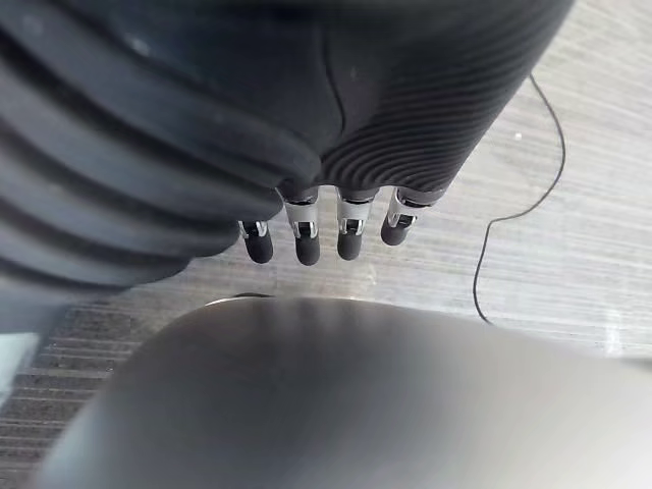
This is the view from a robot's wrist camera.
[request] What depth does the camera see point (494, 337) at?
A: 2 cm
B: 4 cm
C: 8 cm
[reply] C
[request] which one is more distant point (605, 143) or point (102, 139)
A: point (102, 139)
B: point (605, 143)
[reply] B
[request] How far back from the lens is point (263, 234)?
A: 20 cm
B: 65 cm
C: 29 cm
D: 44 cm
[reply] A
